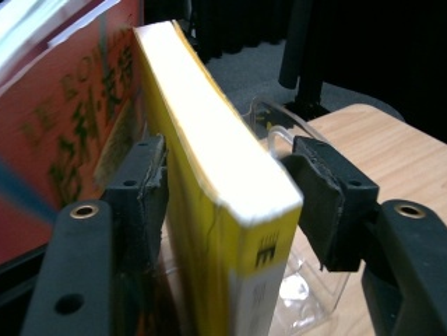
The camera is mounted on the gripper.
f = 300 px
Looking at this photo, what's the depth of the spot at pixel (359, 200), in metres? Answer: It's 0.076 m away.
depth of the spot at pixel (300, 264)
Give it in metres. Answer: It's 0.296 m away.
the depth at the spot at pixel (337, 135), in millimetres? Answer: The camera is 453 mm from the spot at pixel (337, 135).
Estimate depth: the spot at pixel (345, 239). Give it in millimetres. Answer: 81 mm from the camera.
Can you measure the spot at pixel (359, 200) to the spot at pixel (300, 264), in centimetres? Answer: Straight line: 24.0 cm.
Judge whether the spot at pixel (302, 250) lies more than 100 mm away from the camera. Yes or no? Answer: Yes.
